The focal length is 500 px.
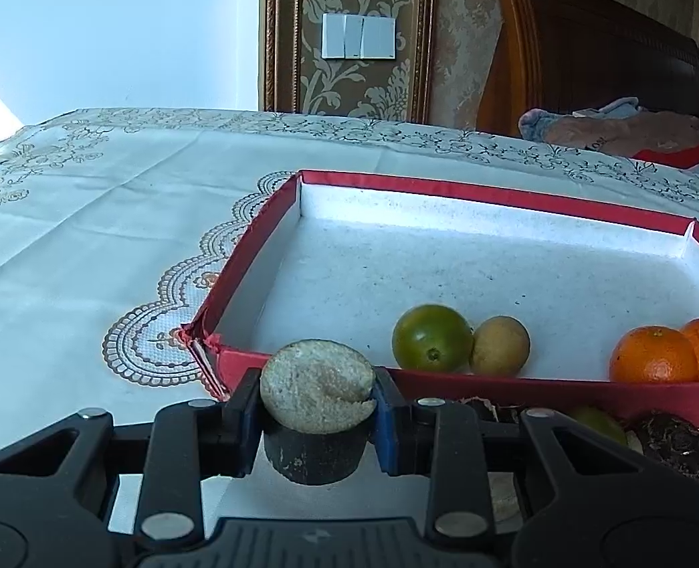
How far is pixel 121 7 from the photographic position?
0.700 m

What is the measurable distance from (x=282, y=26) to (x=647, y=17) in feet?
5.444

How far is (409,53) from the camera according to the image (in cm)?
100.5

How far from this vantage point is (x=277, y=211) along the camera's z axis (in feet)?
0.991

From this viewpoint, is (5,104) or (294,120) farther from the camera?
(5,104)

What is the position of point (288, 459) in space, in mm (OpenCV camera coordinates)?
(-16, 48, 130)

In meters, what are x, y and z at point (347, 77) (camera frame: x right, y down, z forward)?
(0.000, -0.412, 0.946)

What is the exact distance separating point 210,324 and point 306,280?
92 millimetres

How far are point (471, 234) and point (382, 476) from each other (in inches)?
8.46

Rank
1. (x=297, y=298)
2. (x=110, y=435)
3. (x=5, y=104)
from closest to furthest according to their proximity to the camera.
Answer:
(x=110, y=435), (x=297, y=298), (x=5, y=104)

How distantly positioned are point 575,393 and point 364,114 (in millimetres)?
932

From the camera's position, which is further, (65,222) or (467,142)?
(467,142)

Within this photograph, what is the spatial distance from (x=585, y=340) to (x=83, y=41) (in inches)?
33.65

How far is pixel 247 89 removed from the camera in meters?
0.865

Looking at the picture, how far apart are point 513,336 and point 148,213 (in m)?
0.272

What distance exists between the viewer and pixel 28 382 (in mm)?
191

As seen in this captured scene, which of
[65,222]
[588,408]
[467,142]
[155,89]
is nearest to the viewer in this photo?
[588,408]

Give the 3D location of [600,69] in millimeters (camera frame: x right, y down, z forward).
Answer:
(808, -662, 1343)

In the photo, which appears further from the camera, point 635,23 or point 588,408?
point 635,23

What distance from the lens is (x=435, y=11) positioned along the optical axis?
1.044 m

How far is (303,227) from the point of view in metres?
0.337

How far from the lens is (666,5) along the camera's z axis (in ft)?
5.616

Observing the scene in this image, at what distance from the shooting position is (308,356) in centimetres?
14.0
